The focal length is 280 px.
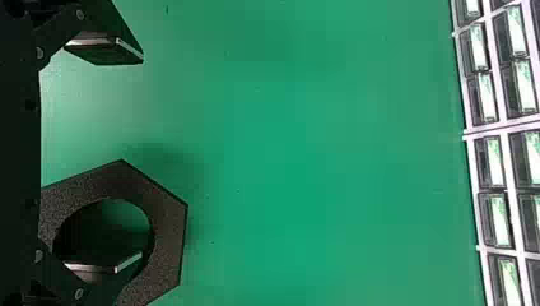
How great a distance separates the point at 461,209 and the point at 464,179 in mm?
46

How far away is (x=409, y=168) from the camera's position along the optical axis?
364 millimetres

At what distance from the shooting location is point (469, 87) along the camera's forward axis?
0.412 meters

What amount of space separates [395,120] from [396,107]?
0.060 feet

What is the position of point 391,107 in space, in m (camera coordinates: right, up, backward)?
(0.161, 0.064, -0.367)

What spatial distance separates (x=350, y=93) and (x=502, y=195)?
0.812 feet

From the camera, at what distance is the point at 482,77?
0.394 m

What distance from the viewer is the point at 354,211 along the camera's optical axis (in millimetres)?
321

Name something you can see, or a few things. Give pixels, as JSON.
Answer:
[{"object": "black hexagonal nut", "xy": [167, 223]}]

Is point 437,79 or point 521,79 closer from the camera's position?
point 521,79

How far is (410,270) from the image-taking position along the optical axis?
0.340 meters

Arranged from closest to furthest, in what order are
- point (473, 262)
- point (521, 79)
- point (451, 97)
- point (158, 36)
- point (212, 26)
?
point (158, 36), point (212, 26), point (521, 79), point (473, 262), point (451, 97)

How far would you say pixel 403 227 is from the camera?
0.346 meters

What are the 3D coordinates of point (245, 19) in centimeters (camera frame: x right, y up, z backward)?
(-2.9, 15.2, -30.6)

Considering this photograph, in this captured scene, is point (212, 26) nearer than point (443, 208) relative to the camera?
Yes

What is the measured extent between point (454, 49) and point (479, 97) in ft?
0.312

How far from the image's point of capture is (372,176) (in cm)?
33.9

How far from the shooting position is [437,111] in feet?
1.318
